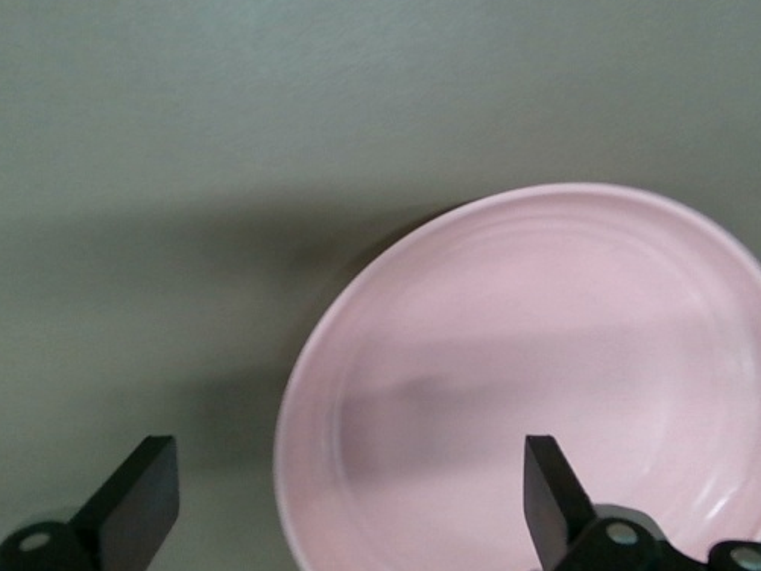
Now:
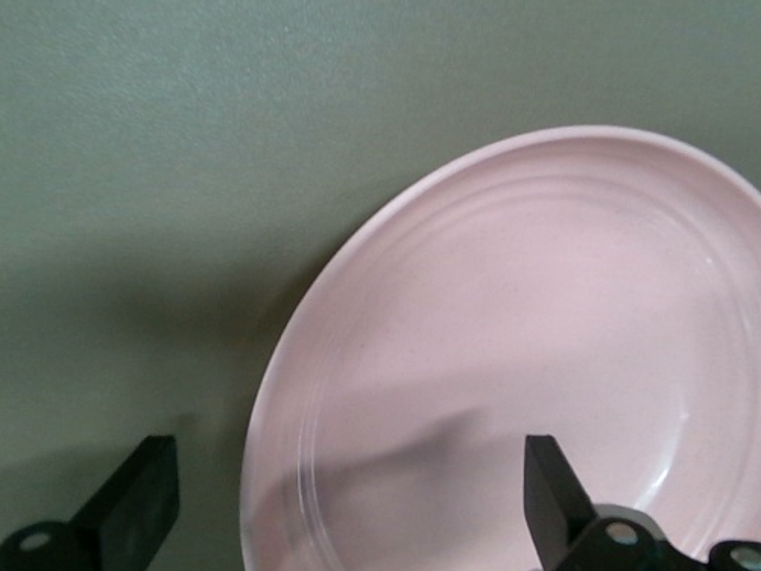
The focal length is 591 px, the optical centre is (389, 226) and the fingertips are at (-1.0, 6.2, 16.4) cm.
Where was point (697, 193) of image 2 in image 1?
[688, 242]
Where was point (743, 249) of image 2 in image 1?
[727, 292]
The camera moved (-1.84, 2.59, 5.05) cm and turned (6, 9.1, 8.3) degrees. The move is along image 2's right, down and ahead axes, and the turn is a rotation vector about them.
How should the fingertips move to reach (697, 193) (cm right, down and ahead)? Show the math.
Match in image 1: (688, 242)
Lens distortion: small
With the camera's turn undone = (688, 242) rotated by (-6, -9.1, -8.3) degrees = (583, 267)
Shift in x = 583 - 697 = -114 px
Pixels from centre = 583 - 389 = 194 px
Depth = (focal length · move right - pixels from centre · move ahead) / shift = (591 · (-1.84) - 194 · 5.05) / (-114) = (-1087.44 - 979.7) / (-114) = -2067.14 / (-114) = 18.1 cm
Right of the camera = (x - centre x) · depth / focal length = (697 - 389) · 18.1 / 591 = 9.4 cm
Down from the camera = (y - centre y) · depth / focal length = (193 - 226) · 18.1 / 591 = -1.0 cm
Offset = (right, down, depth) - fingertips = (9.4, -1.0, 18.1) - (-1.0, 6.2, 16.4) = (10.4, -7.2, 1.7) cm
Between the fingers? no
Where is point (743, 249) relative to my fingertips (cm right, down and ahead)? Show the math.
Match in image 1: (727, 292)
Lens distortion: small
With the camera's turn undone = (727, 292) rotated by (-6, -9.1, -8.3) degrees = (625, 308)
Shift in x = 625 - 743 = -118 px
Pixels from centre = 625 - 389 = 236 px
Depth = (focal length · move right - pixels from centre · move ahead) / shift = (591 · (-1.84) - 236 · 5.05) / (-118) = (-1087.44 - 1191.8) / (-118) = -2279.24 / (-118) = 19.3 cm
Right of the camera = (x - centre x) · depth / focal length = (743 - 389) · 19.3 / 591 = 11.6 cm
Down from the camera = (y - centre y) · depth / focal length = (249 - 226) · 19.3 / 591 = 0.8 cm
Offset = (right, down, depth) - fingertips = (11.6, 0.8, 19.3) - (-1.0, 6.2, 16.4) = (12.6, -5.4, 2.9) cm
Between the fingers? no
